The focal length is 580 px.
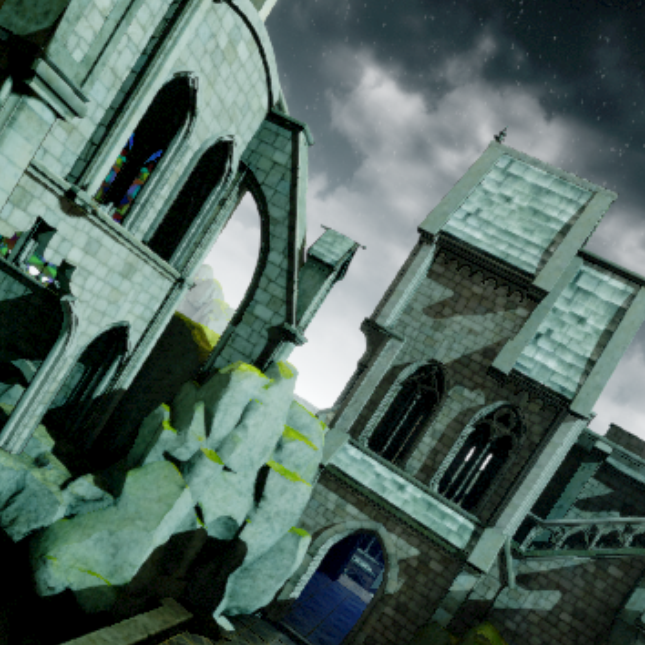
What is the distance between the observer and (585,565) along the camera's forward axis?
2024cm

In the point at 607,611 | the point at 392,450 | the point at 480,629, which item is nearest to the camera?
the point at 480,629

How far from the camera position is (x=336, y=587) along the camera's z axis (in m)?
29.8

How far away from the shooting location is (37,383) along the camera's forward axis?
55.2 feet

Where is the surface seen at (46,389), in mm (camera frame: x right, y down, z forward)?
(-8252, 2038, 16945)

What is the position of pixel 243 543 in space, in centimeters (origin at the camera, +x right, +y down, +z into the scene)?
(-254, 708, 1756)

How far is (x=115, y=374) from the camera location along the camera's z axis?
19669 millimetres

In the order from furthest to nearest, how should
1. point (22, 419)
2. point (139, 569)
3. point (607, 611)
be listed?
point (607, 611), point (22, 419), point (139, 569)

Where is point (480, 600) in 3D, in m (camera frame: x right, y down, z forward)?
(5.72, 10.10, 19.97)

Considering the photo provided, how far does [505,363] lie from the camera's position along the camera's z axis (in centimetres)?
2183

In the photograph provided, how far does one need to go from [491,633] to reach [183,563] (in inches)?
413

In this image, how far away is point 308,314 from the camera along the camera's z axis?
64.3 ft

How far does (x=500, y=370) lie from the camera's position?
21.6 m

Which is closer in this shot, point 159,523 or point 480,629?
point 159,523

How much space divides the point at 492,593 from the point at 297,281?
42.7ft

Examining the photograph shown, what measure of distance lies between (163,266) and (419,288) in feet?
33.4

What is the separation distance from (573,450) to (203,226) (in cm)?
1697

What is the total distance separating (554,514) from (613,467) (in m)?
2.94

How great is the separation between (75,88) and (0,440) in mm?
12184

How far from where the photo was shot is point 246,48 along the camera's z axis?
61.4ft

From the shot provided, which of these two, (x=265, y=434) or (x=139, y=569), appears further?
(x=265, y=434)

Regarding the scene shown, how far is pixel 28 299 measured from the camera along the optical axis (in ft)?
70.4
